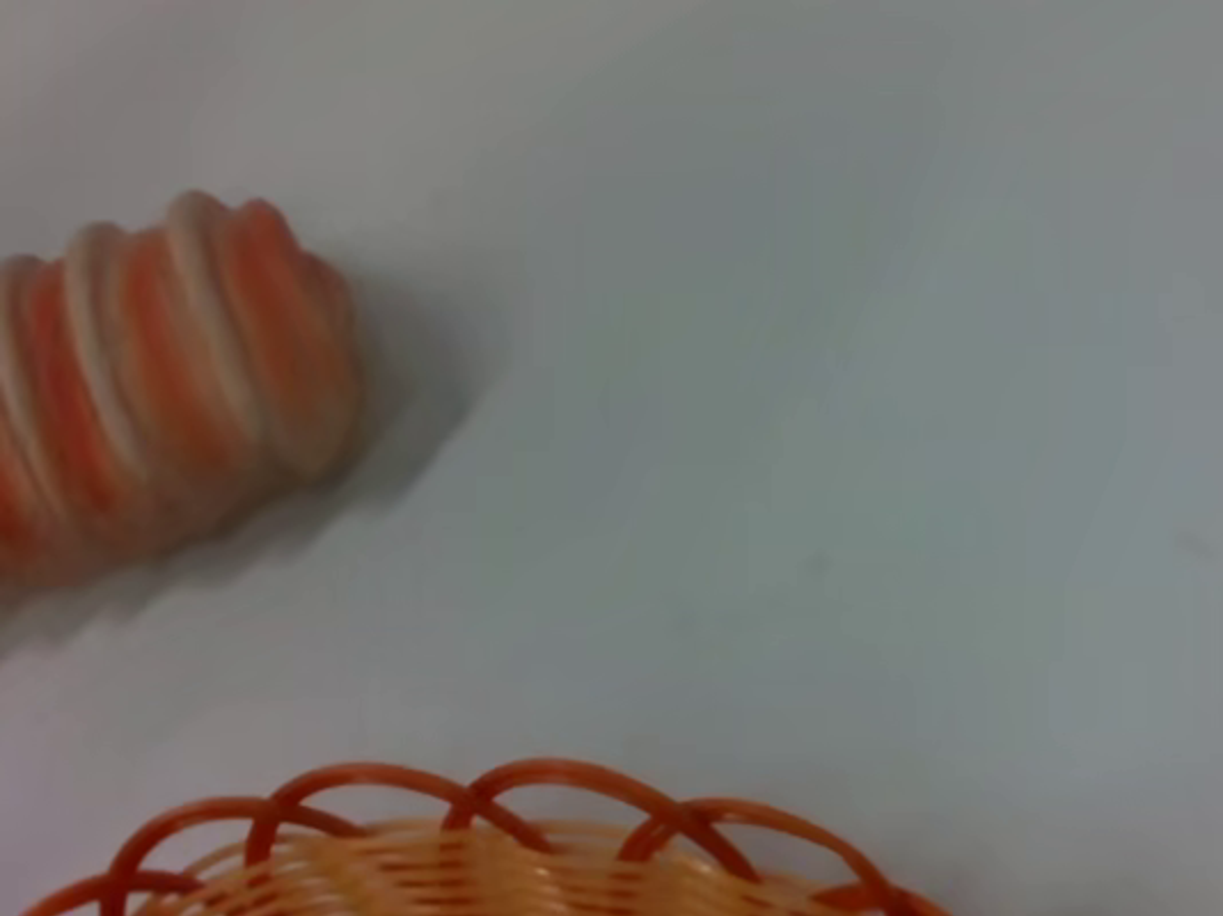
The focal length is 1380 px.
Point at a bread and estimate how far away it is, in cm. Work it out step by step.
Pixel: (163, 369)
Edges: (100, 225), (206, 535)
Size in pixels = √((206 - 100)² + (535 - 225)²) = 328 px
Physical size ≈ 6.1 cm
Depth = focal length · physical size / size in pixels = 1380 · 6.1 / 328 = 25.7 cm
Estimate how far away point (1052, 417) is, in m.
0.253
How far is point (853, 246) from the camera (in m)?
0.276
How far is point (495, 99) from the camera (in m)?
0.308
